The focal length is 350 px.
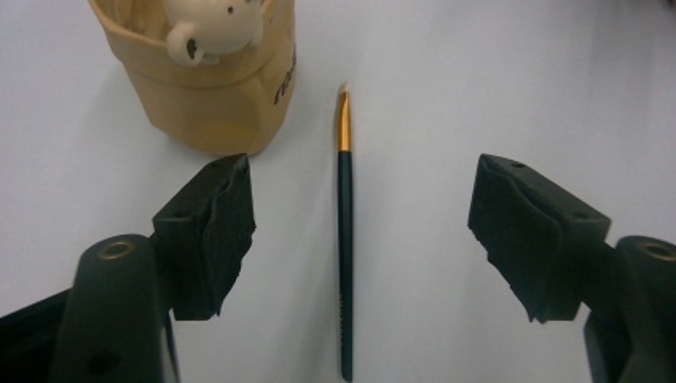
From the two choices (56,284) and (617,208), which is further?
(617,208)

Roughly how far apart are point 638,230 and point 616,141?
5.4 cm

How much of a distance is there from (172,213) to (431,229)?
136mm

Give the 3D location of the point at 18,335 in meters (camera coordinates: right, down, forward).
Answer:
(-0.058, 0.026, 0.062)

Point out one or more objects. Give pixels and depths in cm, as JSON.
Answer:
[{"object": "pot", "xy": [211, 78], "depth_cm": 12.2}, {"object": "brush", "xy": [343, 232], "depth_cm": 17.3}]

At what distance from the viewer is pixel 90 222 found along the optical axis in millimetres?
169

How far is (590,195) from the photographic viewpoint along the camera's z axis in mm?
192

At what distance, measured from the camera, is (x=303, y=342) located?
161 millimetres

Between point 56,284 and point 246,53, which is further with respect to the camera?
point 56,284

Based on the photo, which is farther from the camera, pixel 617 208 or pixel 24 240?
pixel 617 208

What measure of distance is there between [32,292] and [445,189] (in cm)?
20.7

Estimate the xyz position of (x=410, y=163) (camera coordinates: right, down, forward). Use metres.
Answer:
(0.041, -0.015, 0.190)

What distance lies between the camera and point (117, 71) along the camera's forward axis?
19.3 centimetres

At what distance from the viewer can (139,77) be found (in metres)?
0.13

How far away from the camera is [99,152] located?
0.587ft

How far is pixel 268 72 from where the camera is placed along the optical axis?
5.45 inches

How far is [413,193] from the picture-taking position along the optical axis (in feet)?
0.61

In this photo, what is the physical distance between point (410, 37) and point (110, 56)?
0.18m
